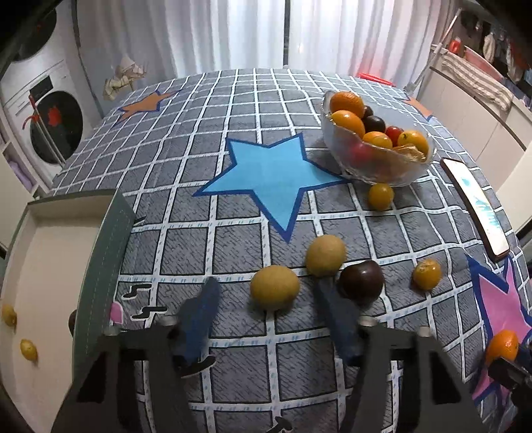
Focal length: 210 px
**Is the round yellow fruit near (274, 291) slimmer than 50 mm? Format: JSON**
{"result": true}

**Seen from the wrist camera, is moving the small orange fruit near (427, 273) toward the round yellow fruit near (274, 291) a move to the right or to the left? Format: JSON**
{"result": "left"}

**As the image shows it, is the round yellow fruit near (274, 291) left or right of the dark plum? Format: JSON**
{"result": "left"}

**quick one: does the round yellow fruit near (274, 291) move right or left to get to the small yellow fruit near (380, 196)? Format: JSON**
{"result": "right"}

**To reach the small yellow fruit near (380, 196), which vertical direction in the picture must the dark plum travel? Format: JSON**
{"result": "up"}

